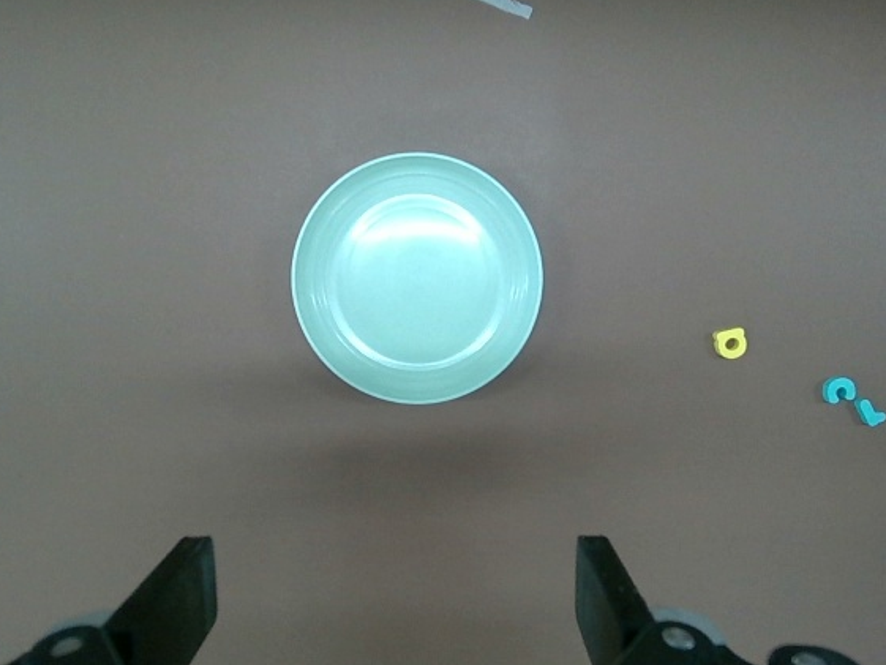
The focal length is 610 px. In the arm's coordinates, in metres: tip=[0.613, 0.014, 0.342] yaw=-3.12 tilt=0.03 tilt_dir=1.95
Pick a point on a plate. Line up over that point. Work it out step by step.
Plate: at (419, 267)
Spot straight below the gripper: (419, 344)
Error right in the image: about 0.001 m
Error up in the image: about 0.063 m
Image right, in the arm's axes = (cos(yaw), sin(yaw)) = (cos(-3.12), sin(-3.12)) = (-1.000, -0.022)
Image up, in the arm's axes = (-sin(yaw), cos(yaw)) = (0.022, -1.000)
Move = error right * image right + error up * image up = 0.001 * (-1.000, -0.022) + 0.063 * (0.022, -1.000) = (0.000, -0.063) m
New position = tip + move = (0.613, 0.014) + (0.000, -0.063) = (0.613, -0.049) m
Distance to move = sqrt(0.000^2 + (-0.063)^2) = 0.063 m
Lined up before the move (within 0.02 m)? 0.063 >= 0.02, so no
